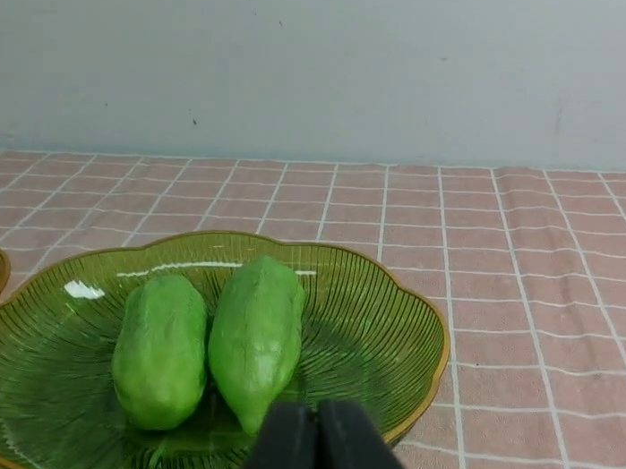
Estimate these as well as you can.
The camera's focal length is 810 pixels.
Say whether the spot at pixel 462,96 is located less than 48 cm from the camera that shot this. -> No
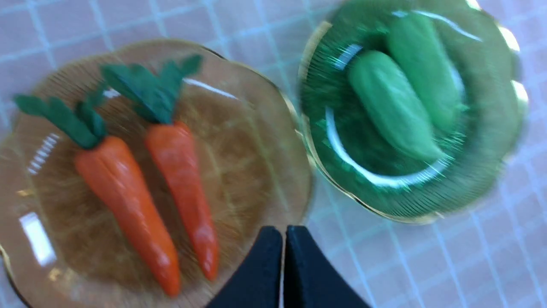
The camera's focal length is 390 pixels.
Say whether the spot at pixel 11,265 is located less than 15 cm from the camera that shot this. -> No
